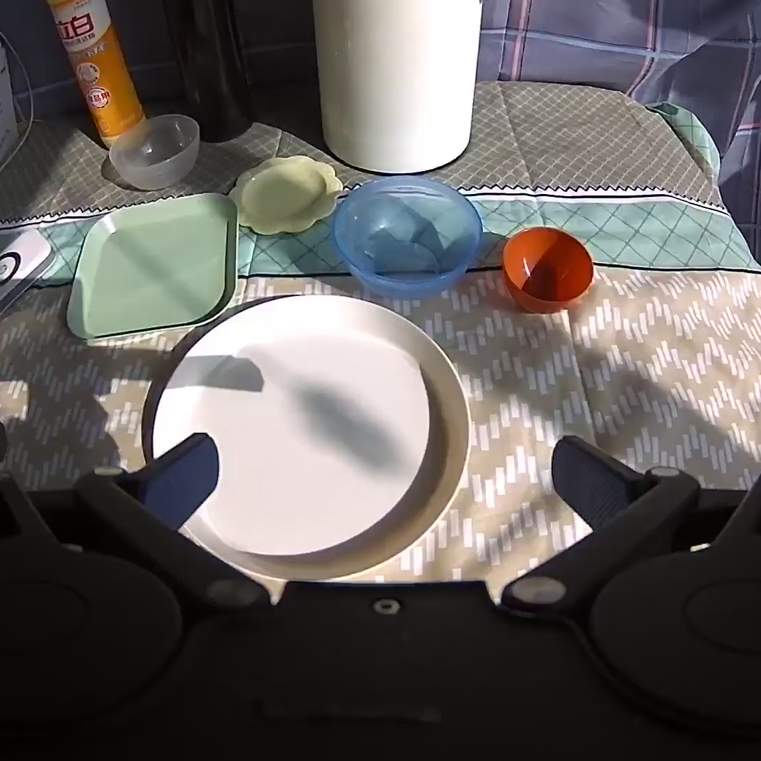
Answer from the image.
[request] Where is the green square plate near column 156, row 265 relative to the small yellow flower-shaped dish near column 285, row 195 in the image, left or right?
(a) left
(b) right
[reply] a
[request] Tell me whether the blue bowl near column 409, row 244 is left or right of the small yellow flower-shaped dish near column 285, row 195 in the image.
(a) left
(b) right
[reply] b
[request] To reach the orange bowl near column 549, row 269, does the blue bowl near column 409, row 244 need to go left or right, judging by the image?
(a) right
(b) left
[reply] a
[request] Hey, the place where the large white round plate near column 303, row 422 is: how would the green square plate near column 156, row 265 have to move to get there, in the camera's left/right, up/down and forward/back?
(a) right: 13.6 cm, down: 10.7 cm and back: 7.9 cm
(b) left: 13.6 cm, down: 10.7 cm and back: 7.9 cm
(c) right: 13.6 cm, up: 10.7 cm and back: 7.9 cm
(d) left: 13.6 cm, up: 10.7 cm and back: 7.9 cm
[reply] a
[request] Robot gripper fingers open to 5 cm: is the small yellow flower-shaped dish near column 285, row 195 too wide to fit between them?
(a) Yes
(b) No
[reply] a
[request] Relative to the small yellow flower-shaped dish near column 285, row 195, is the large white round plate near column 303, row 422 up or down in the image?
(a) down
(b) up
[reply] a
